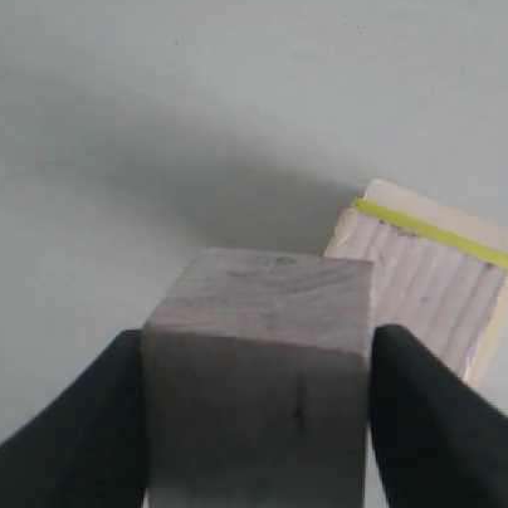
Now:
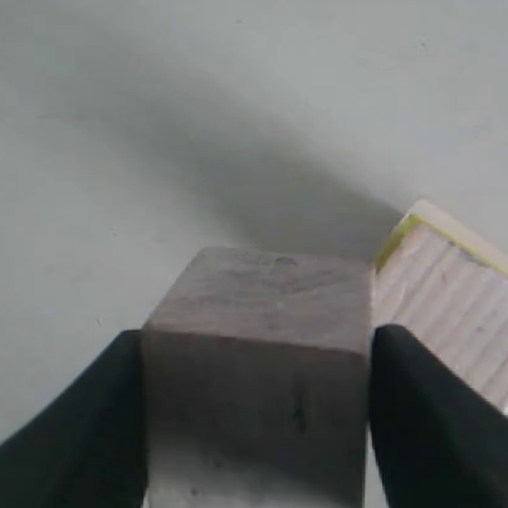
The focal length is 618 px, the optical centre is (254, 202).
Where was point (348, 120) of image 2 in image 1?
[297, 115]
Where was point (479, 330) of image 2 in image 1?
[425, 299]
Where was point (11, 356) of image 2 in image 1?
[19, 417]
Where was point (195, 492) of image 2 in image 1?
moved
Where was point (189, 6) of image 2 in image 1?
[121, 38]
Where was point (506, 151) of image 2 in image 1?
[454, 113]
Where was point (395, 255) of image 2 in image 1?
[332, 244]
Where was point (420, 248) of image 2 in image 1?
[354, 232]
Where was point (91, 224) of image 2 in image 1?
[69, 271]
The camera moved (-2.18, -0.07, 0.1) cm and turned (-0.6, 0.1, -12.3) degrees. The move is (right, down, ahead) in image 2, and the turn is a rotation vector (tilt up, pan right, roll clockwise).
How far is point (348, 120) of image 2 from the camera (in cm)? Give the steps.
Match in image 1: (297, 115)
Lens distortion: small
Without the rotation = (297, 115) rotated by (0.6, -0.1, 12.3) degrees = (314, 120)
Parallax in x = 314 − 348 = -34 px
Pixels from centre = 314 − 254 = 60 px
Depth = (focal length × move right − pixels from centre × move ahead) ÷ parallax = (618 × (-2.18) − 60 × 0.1) ÷ (-34) = (-1347.24 − 6) ÷ (-34) = -1353.24 ÷ (-34) = 39.8 cm
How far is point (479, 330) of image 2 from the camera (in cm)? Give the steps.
Match in image 1: (425, 299)
Lens distortion: small
Without the rotation = (425, 299) rotated by (0.6, -0.1, 12.3) degrees = (400, 326)
Parallax in x = 400 − 479 = -79 px
Pixels from centre = 400 − 254 = 146 px
Depth = (focal length × move right − pixels from centre × move ahead) ÷ parallax = (618 × (-2.18) − 146 × 0.1) ÷ (-79) = (-1347.24 − 14.6) ÷ (-79) = -1361.84 ÷ (-79) = 17.2 cm
